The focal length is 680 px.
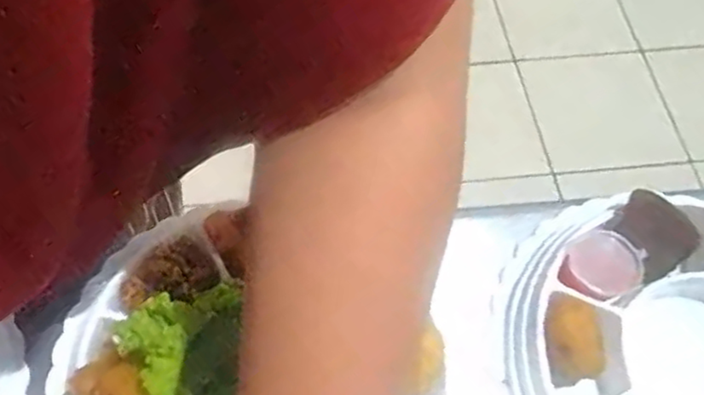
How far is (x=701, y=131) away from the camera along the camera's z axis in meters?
1.75

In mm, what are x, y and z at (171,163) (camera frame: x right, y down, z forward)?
(-71, -13, 261)

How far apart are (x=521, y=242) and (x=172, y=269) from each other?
215 millimetres

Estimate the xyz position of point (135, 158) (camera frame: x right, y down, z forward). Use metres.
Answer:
(-0.086, -0.015, 0.262)

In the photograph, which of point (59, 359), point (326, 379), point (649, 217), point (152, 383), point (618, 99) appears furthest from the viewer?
point (618, 99)

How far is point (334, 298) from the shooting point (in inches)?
8.84

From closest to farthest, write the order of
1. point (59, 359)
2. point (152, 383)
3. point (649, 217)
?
point (152, 383) < point (59, 359) < point (649, 217)

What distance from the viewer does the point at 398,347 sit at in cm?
22.5

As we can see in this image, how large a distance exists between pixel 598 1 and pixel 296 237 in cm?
176.3

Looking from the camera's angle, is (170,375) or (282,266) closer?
(282,266)

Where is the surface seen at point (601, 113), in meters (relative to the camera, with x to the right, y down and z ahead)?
(0.588, -0.195, 1.705)

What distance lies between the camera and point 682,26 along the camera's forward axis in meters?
1.77

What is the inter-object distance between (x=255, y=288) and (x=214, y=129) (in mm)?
65

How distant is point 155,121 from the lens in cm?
25.8

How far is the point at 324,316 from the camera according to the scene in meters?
0.22

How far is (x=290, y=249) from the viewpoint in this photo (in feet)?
0.75

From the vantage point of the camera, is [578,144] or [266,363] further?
[578,144]

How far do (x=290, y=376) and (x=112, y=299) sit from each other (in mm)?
176

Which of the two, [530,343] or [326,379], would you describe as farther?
[530,343]

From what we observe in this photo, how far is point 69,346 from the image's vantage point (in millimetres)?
367

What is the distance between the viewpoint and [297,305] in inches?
8.87

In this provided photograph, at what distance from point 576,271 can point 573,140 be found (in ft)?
4.60

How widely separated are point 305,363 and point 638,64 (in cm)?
166.3
